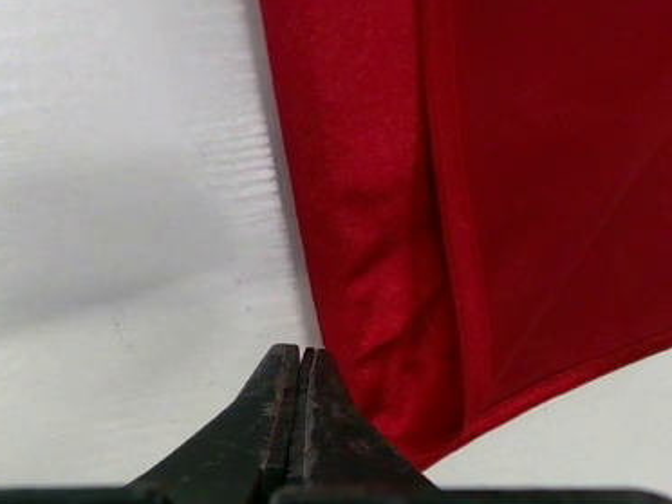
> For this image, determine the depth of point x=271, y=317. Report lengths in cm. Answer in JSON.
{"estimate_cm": 18.4}
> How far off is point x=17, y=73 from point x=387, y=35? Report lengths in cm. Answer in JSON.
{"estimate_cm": 7.9}
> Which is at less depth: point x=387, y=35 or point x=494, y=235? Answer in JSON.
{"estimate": "point x=387, y=35"}
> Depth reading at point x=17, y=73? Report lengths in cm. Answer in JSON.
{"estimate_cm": 14.2}
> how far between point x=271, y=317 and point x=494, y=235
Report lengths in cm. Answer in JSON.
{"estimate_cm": 6.4}
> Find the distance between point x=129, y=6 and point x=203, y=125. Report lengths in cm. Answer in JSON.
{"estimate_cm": 2.9}
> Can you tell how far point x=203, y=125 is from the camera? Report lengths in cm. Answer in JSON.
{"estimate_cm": 15.8}
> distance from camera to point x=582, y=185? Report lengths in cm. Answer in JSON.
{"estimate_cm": 19.5}
